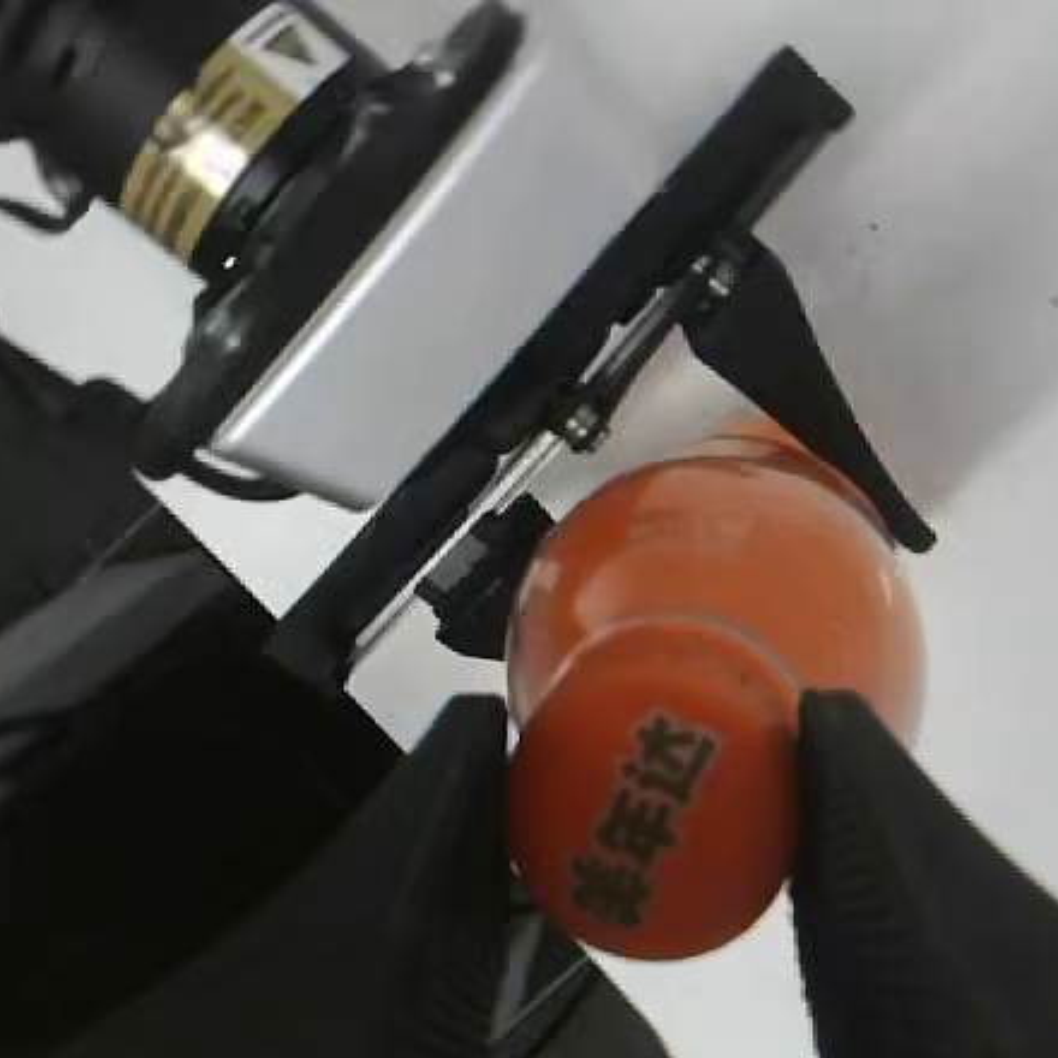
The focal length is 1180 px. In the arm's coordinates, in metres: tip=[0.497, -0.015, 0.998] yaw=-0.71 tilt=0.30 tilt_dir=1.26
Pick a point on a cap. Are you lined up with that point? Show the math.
Cap: at (643, 823)
Where the gripper would land: (658, 781)
Offset right in the image ≈ -0.001 m
Offset up in the image ≈ -0.001 m
Image right, in the arm's axes = (cos(yaw), sin(yaw)) = (cos(-0.71), sin(-0.71)) = (0.758, -0.652)
Image up, in the arm's axes = (-sin(yaw), cos(yaw)) = (0.652, 0.758)
Move = offset right · image right + offset up · image up = -0.001 · (0.758, -0.652) + (-0.001) · (0.652, 0.758) = (-0.001, 0.000) m
New position = tip + move = (0.497, -0.015) + (-0.001, 0.000) = (0.496, -0.015) m
Distance to move = √((-0.001)² + 0.000²) = 0.001 m
Lined up (within 0.02 m)? 0.001 < 0.02, so yes
